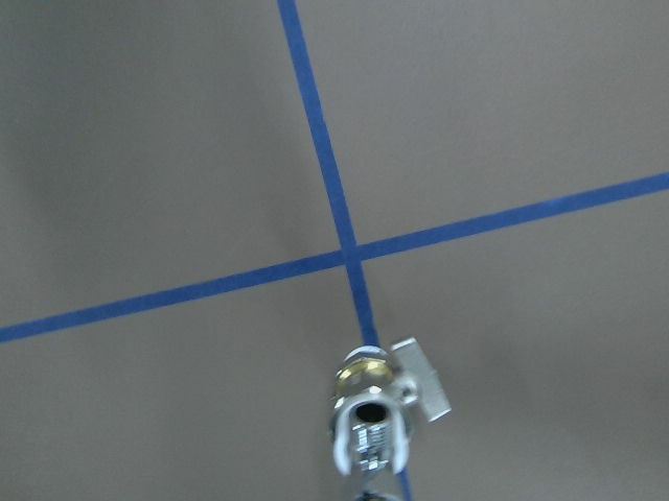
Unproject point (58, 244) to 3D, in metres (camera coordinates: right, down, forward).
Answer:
(-0.178, -0.003, 0.310)

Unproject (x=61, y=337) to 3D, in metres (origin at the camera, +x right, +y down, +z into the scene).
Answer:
(-0.182, 0.059, 0.320)

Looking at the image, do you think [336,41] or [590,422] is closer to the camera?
[336,41]

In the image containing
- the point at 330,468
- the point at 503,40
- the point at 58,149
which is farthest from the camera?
the point at 330,468

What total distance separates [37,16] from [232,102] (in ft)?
0.419

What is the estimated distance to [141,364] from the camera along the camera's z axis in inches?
12.59

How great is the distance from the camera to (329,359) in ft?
1.022

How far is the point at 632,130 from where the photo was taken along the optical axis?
10.97 inches

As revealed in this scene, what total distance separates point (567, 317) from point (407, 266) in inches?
4.08

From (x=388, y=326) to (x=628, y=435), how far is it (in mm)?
169

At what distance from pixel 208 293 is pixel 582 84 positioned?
257mm

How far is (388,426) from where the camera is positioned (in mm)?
232

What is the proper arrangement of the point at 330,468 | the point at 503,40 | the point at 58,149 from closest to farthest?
the point at 503,40
the point at 58,149
the point at 330,468

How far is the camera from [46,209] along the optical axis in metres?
0.307

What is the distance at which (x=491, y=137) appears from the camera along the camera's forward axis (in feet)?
0.933

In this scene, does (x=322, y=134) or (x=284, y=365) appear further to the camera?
(x=284, y=365)

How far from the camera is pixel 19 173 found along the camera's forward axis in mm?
304

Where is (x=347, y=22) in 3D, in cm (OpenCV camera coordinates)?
(0.7, -13.1, 27.9)

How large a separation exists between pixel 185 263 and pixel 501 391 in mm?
217

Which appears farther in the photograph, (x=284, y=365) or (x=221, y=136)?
(x=284, y=365)

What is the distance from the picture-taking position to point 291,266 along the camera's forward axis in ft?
0.996

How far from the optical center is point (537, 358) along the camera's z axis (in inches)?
11.93

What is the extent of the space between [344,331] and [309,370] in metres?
0.035
